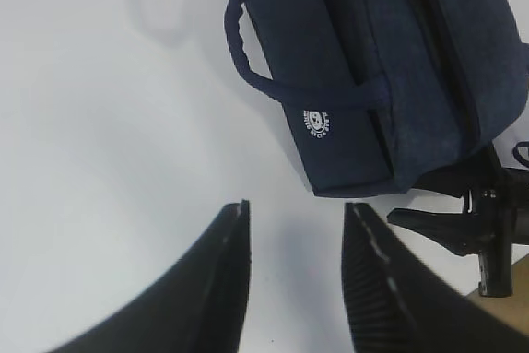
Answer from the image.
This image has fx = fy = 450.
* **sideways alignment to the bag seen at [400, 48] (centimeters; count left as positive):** -6.6
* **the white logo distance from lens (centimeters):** 34.6
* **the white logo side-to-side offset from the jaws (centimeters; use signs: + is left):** -1.7
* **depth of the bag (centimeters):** 28.7
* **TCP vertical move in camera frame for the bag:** up
